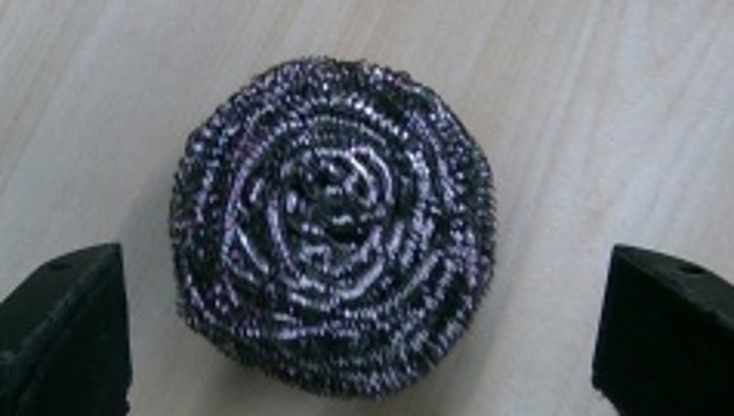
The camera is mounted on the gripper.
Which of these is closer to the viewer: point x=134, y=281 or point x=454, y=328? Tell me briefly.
Measured from the camera, the closer of point x=134, y=281 and point x=454, y=328 is point x=454, y=328.
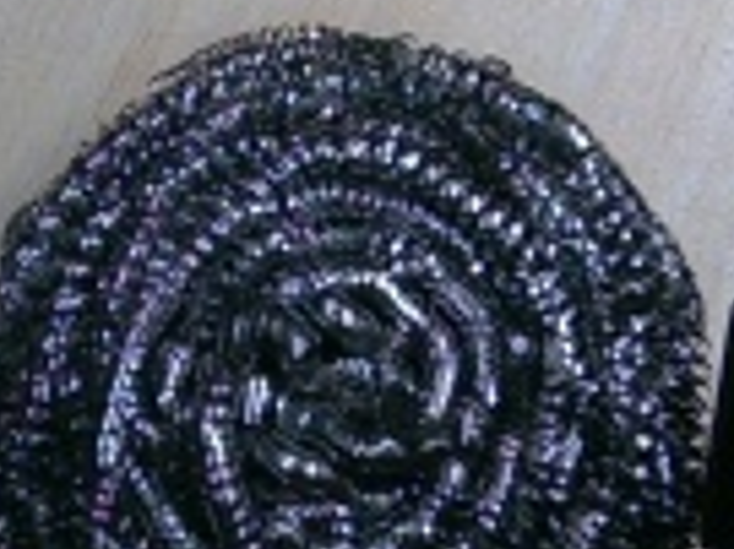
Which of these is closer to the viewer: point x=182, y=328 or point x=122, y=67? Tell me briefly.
Measured from the camera, the closer of point x=182, y=328 and point x=122, y=67 is point x=182, y=328.
